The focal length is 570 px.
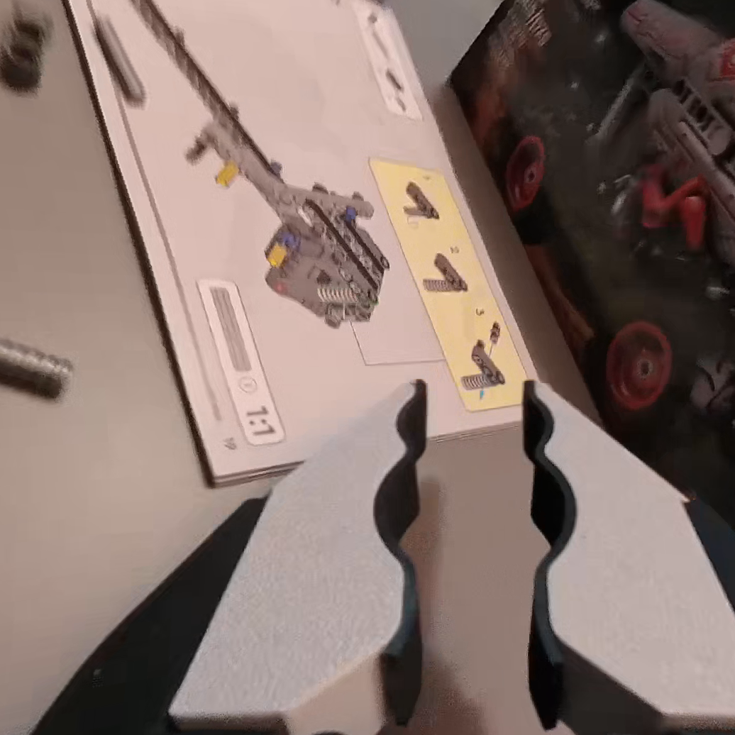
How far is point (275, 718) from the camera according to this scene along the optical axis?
2.42 inches

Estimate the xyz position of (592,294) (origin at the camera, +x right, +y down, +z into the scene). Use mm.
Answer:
(93, -30, 224)

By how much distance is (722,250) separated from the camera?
180mm

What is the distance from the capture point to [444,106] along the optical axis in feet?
0.879

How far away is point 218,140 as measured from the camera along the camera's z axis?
188 mm

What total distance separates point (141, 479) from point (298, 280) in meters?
0.073

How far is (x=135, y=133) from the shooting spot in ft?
0.570

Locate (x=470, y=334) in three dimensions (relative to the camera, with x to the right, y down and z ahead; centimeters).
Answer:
(3.9, -1.1, 20.6)

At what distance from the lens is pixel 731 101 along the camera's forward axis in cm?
17.6

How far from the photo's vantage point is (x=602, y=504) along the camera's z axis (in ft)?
0.278

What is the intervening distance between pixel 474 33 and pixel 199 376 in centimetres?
26.0

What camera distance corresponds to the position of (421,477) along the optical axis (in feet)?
0.549

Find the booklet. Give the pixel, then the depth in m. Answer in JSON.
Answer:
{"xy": [273, 198], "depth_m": 0.189}
